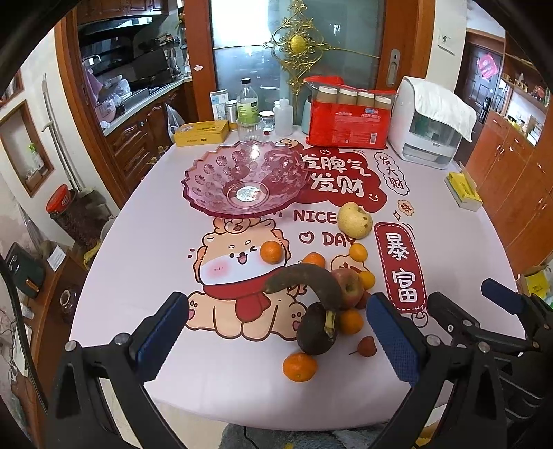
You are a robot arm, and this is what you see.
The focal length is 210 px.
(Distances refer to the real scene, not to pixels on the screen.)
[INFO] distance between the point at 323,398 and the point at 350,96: 715 mm
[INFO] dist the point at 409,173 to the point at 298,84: 499 mm
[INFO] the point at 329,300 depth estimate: 262 mm
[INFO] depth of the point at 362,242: 406 mm
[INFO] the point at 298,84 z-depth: 636 mm
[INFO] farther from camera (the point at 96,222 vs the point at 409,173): The point at 96,222
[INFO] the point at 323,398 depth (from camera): 236 mm
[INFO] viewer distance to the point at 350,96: 506 mm
